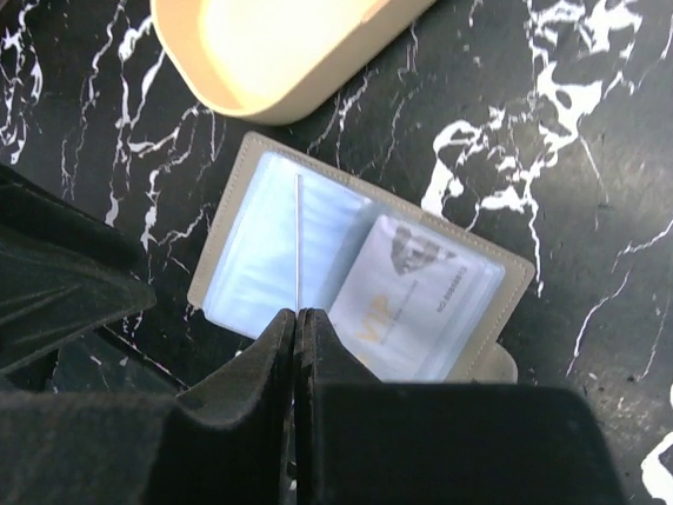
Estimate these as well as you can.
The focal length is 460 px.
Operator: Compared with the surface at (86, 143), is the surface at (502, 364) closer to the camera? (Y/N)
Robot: Y.
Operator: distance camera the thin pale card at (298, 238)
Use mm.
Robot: Around 235 mm.
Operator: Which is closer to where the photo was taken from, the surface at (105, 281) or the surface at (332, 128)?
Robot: The surface at (105, 281).
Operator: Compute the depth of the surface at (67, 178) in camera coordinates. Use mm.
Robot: Around 322 mm.
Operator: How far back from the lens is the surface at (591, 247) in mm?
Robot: Around 208 mm.
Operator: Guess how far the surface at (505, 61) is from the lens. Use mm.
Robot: Around 215 mm.
